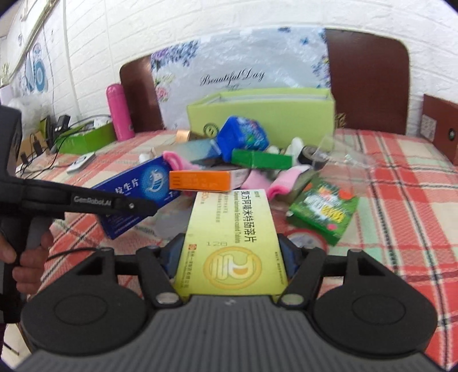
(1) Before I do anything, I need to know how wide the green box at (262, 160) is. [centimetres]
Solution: The green box at (262, 160): about 2.4 centimetres.
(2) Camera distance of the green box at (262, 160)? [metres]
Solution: 0.265 metres.
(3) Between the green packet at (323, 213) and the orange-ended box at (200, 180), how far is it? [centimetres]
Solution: Roughly 12.4 centimetres.
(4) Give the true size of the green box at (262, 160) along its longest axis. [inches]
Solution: I'd guess 3.4 inches.
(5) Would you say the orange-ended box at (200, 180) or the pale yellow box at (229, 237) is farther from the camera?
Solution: It would be the orange-ended box.
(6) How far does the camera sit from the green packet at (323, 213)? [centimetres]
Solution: Around 19.4 centimetres.
